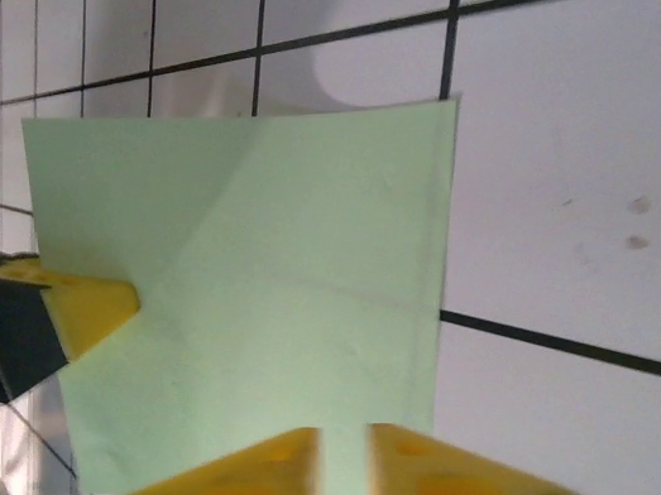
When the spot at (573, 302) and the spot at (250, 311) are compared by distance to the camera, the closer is the spot at (573, 302).
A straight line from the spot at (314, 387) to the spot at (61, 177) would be 5.8 inches long.
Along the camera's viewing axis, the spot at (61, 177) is 9.0 inches out.
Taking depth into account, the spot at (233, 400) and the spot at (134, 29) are 9.1 inches apart.
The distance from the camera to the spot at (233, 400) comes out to 9.8 inches.
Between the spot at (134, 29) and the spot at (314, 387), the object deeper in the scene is the spot at (134, 29).
